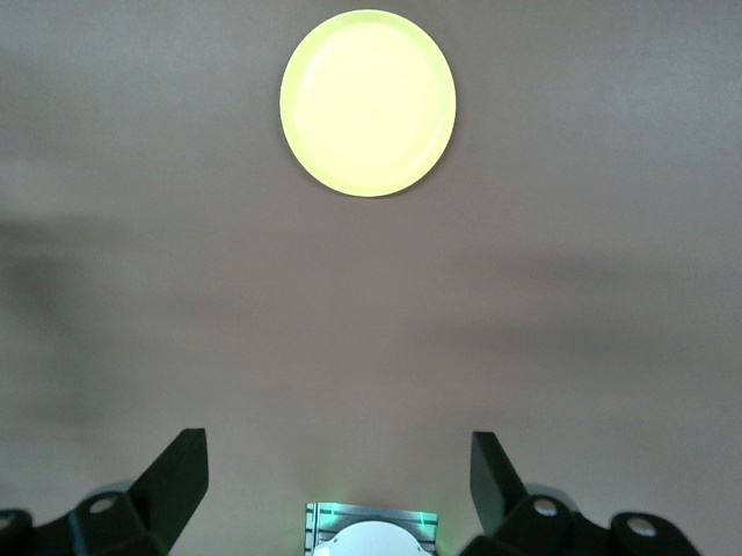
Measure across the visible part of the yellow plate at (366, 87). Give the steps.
Physical size: about 18.5 cm
Edges: (281, 103), (455, 103)
Apparent size = 455 - 281 = 174 px
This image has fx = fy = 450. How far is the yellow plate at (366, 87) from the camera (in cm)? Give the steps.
Depth = focal length * physical size / apparent size = 450 * 18.5 / 174 = 47.8 cm
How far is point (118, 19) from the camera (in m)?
0.472
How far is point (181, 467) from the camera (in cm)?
12.9
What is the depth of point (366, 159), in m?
0.499
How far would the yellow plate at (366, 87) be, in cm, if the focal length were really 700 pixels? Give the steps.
Depth = focal length * physical size / apparent size = 700 * 18.5 / 174 = 74.4 cm
